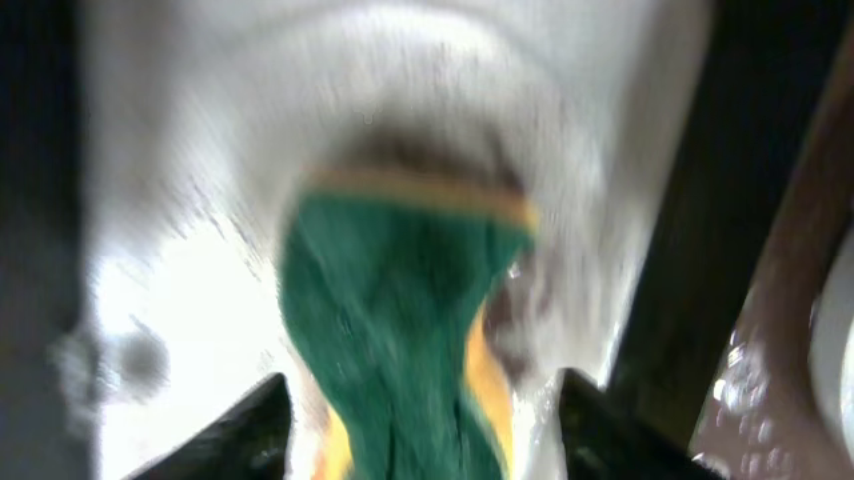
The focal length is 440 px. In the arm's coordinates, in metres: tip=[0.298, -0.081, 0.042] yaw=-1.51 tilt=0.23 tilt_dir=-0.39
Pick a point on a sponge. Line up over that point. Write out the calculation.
Sponge: at (404, 240)
Spot straight below the gripper: (410, 305)
Offset right in the picture ≈ -0.003 m
Offset up in the picture ≈ 0.029 m
Picture right, in the arm's axes = (cos(yaw), sin(yaw)) = (cos(-1.51), sin(-1.51)) = (0.061, -0.998)
Picture up, in the arm's axes = (-sin(yaw), cos(yaw)) = (0.998, 0.061)
Move = offset right × picture right + offset up × picture up = -0.003 × (0.061, -0.998) + 0.029 × (0.998, 0.061) = (0.029, 0.005) m
Target = tip + move = (0.298, -0.081) + (0.029, 0.005) = (0.327, -0.076) m
Length of the move = √(0.029² + 0.005²) = 0.029 m
Lined up before the move (within 0.02 m)? 0.029 ≥ 0.02, so no
